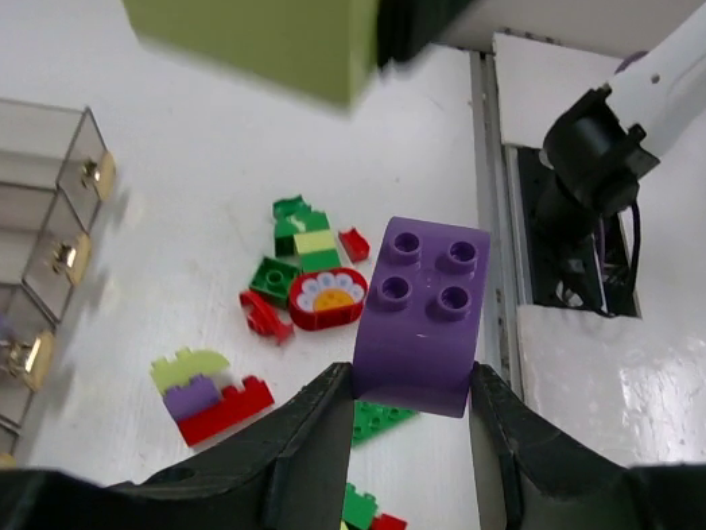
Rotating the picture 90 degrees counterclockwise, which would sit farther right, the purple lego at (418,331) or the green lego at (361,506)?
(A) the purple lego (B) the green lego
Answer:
B
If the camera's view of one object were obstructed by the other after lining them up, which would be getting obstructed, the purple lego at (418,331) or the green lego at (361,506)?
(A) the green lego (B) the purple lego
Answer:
A
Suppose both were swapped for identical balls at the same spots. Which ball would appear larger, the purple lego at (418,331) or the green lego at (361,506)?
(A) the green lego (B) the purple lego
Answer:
B
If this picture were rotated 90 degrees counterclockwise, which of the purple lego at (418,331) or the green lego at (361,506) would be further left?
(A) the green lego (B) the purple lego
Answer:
B
